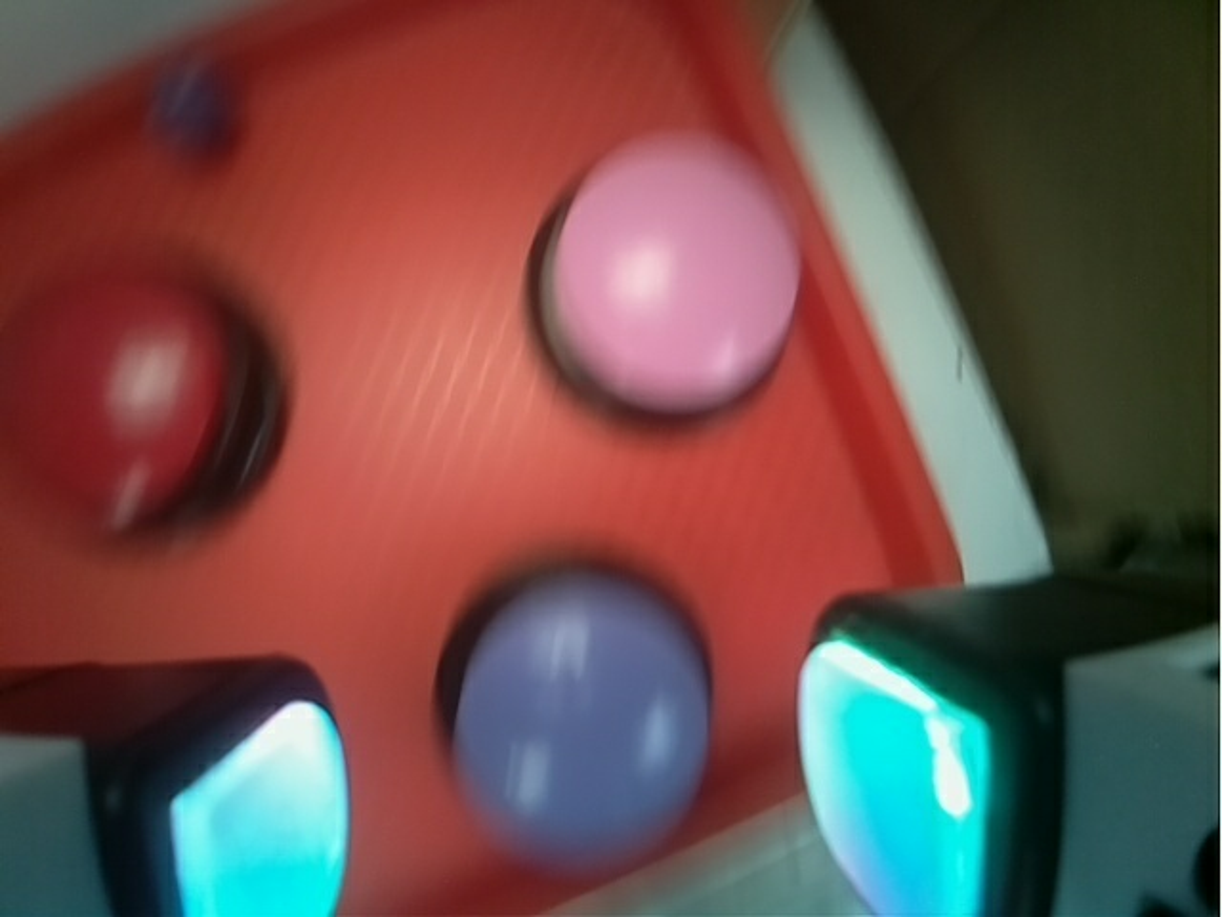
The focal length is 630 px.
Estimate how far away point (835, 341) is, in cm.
20.5
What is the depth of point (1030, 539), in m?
0.226
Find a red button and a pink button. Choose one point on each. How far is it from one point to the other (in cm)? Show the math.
Red button: pixel (111, 363), depth ≈ 16.6 cm
Pink button: pixel (673, 295), depth ≈ 18.1 cm
Difference across the image ≈ 15.8 cm
Depth difference = 18.1 - 16.6 = 1.5 cm
Total distance = √(difference across the image² + depth difference²) = √(15.8² + 1.5²) = 15.9 cm
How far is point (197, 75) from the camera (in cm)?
19.3
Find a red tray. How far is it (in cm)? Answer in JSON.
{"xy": [417, 132], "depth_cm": 20.9}
